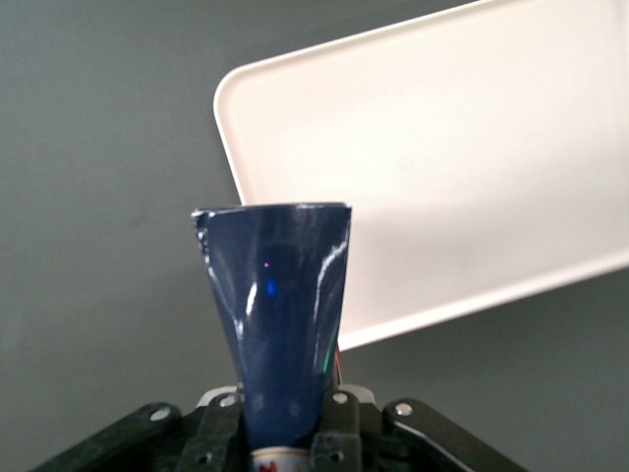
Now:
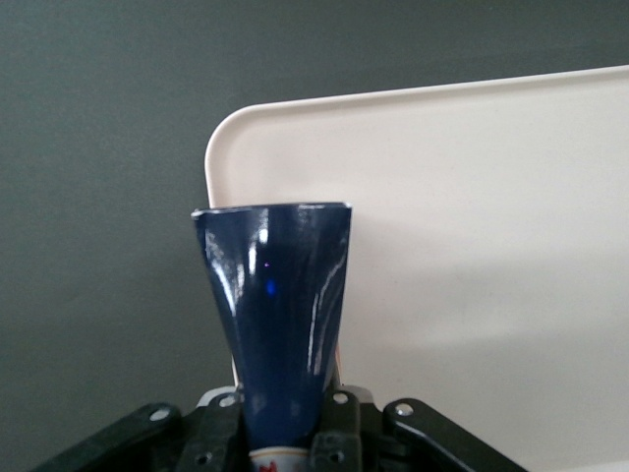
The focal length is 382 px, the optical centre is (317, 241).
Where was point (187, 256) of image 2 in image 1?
[195, 181]
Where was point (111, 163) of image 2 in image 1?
[130, 120]
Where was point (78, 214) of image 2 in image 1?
[112, 161]
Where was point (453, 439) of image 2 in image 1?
on the gripper
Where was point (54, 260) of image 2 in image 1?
[101, 196]
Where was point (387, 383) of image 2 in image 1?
[352, 257]
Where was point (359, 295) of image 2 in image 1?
[323, 195]
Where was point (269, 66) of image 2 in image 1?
[236, 32]
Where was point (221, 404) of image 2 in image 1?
on the gripper
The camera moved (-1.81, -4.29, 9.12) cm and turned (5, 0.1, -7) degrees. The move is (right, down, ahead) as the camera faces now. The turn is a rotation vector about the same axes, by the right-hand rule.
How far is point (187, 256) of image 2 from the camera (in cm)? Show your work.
In image 1: (195, 181)
Lens distortion: small
Corrected for the turn = (195, 181) rotated by (-5, -0.1, 7) degrees = (202, 200)
Shift in y = 200 - 256 = -56 px
Pixels from centre = 200 - 241 = -41 px
Depth = (focal length × move down - pixels from centre × move ahead) / shift = (382 × (-4.29) - (-41) × 9.12) / (-56) = (-1638.78 - (-373.92)) / (-56) = -1264.86 / (-56) = 22.6 cm
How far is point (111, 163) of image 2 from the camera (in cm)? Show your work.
In image 1: (130, 120)
Lens distortion: small
Corrected for the turn = (130, 120) rotated by (-5, -0.1, 7) degrees = (148, 134)
Shift in x = 148 - 111 = 37 px
Pixels from centre = 148 - 317 = -169 px
Depth = (focal length × move right - pixels from centre × move ahead) / shift = (382 × (-1.81) - (-169) × 9.12) / 37 = (-691.42 - (-1541.28)) / 37 = 849.86 / 37 = 23.0 cm
